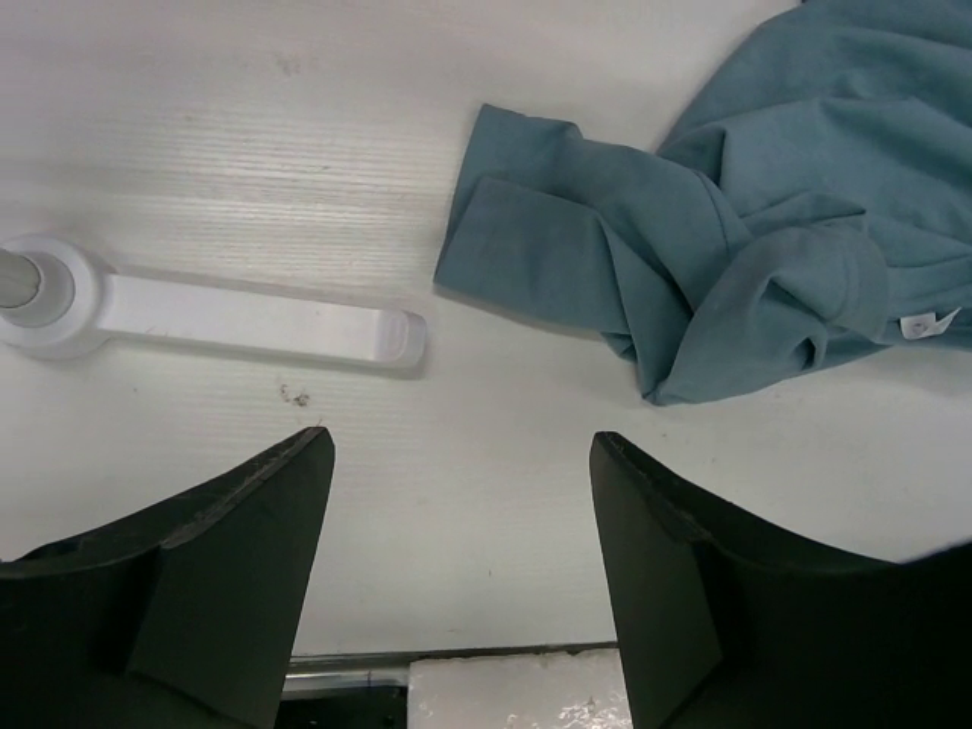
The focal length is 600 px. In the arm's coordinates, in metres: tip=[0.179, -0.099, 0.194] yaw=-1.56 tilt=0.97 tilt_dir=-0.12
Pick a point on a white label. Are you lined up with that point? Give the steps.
White label: pixel (916, 327)
Spot straight below the gripper: (406, 427)
Offset right in the picture ≈ 0.288 m
Offset up in the picture ≈ 0.060 m
Picture right, in the arm's axes = (cos(yaw), sin(yaw)) = (cos(-1.56), sin(-1.56)) = (0.011, -1.000)
Picture up, in the arm's axes = (-sin(yaw), cos(yaw)) = (1.000, 0.011)
Move = offset right × picture right + offset up × picture up = 0.288 × (0.011, -1.000) + 0.060 × (1.000, 0.011) = (0.063, -0.287) m
Target = tip + move = (0.179, -0.099) + (0.063, -0.287) = (0.242, -0.386) m
Distance to move = √(0.063² + (-0.287)²) = 0.294 m
Lined up (within 0.02 m)? 0.294 ≥ 0.02, so no
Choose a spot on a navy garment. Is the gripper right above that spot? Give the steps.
Navy garment: pixel (740, 258)
Spot straight below the gripper: (406, 427)
Offset right in the picture ≈ 0.145 m
Offset up in the picture ≈ 0.079 m
Picture right, in the arm's axes = (cos(yaw), sin(yaw)) = (cos(-1.56), sin(-1.56)) = (0.011, -1.000)
Picture up, in the arm's axes = (-sin(yaw), cos(yaw)) = (1.000, 0.011)
Move = offset right × picture right + offset up × picture up = 0.145 × (0.011, -1.000) + 0.079 × (1.000, 0.011) = (0.081, -0.144) m
Target = tip + move = (0.179, -0.099) + (0.081, -0.144) = (0.260, -0.243) m
Distance to move = √(0.081² + (-0.144)²) = 0.165 m
Lined up (within 0.02 m)? 0.165 ≥ 0.02, so no
